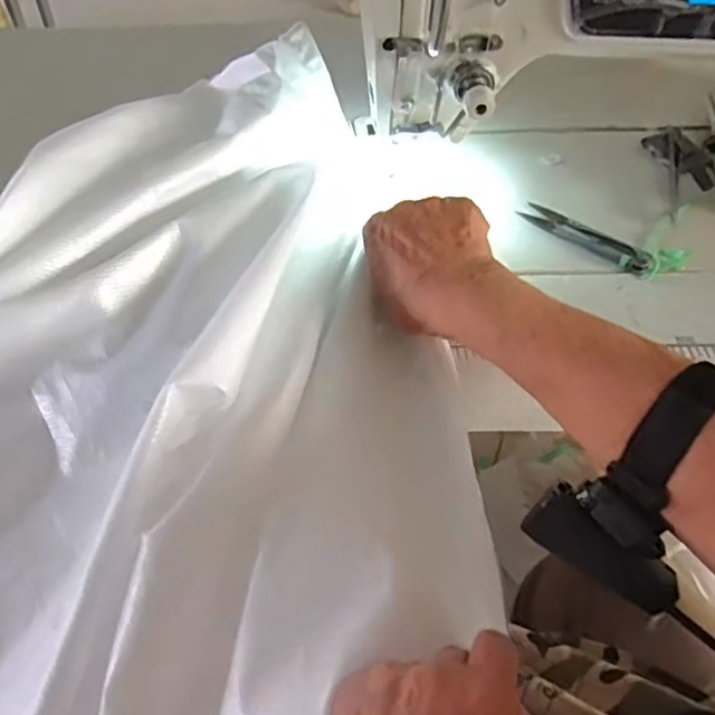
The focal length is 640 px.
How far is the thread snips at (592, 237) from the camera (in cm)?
46.1
